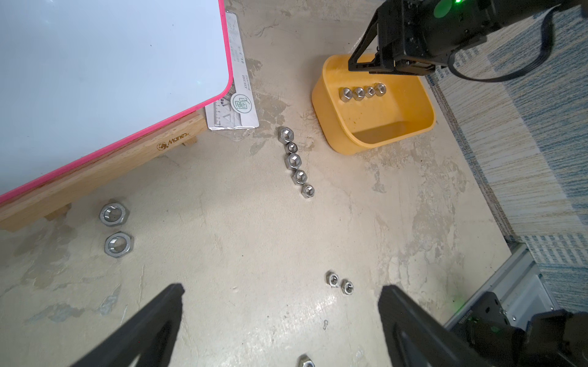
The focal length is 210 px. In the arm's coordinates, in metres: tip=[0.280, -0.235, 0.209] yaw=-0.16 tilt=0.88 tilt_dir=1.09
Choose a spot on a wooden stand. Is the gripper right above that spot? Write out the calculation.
Wooden stand: at (47, 200)
Going straight down, the gripper lands at: (233, 272)
Error right in the image ≈ -0.167 m
Error up in the image ≈ 0.058 m
Image right, in the arm's axes = (cos(yaw), sin(yaw)) = (cos(-0.16), sin(-0.16)) = (0.987, -0.159)
Image up, in the arm's axes = (-sin(yaw), cos(yaw)) = (0.159, 0.987)
Move = error right × image right + error up × image up = -0.167 × (0.987, -0.159) + 0.058 × (0.159, 0.987) = (-0.156, 0.084) m
Goal = tip + move = (0.280, -0.235) + (-0.156, 0.084) = (0.124, -0.151) m
Distance to move = √((-0.156)² + 0.084²) = 0.177 m
Lined up (within 0.02 m)? 0.177 ≥ 0.02, so no
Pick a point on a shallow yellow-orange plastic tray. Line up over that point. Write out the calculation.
Shallow yellow-orange plastic tray: at (360, 125)
Going straight down, the gripper lands at: (233, 272)
Error right in the image ≈ 0.222 m
Error up in the image ≈ 0.248 m
Image right, in the arm's axes = (cos(yaw), sin(yaw)) = (cos(-0.16), sin(-0.16)) = (0.987, -0.159)
Image up, in the arm's axes = (-sin(yaw), cos(yaw)) = (0.159, 0.987)
Move = error right × image right + error up × image up = 0.222 × (0.987, -0.159) + 0.248 × (0.159, 0.987) = (0.259, 0.209) m
Goal = tip + move = (0.280, -0.235) + (0.259, 0.209) = (0.539, -0.026) m
Distance to move = √(0.259² + 0.209²) = 0.333 m
Lined up already (within 0.02 m)? 0.333 ≥ 0.02, so no
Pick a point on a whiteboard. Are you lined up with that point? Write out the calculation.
Whiteboard: at (107, 66)
Going straight down, the gripper lands at: (233, 272)
Error right in the image ≈ -0.129 m
Error up in the image ≈ 0.153 m
Image right, in the arm's axes = (cos(yaw), sin(yaw)) = (cos(-0.16), sin(-0.16)) = (0.987, -0.159)
Image up, in the arm's axes = (-sin(yaw), cos(yaw)) = (0.159, 0.987)
Move = error right × image right + error up × image up = -0.129 × (0.987, -0.159) + 0.153 × (0.159, 0.987) = (-0.103, 0.172) m
Goal = tip + move = (0.280, -0.235) + (-0.103, 0.172) = (0.177, -0.063) m
Distance to move = √((-0.103)² + 0.172²) = 0.200 m
Lined up (within 0.02 m)? 0.200 ≥ 0.02, so no
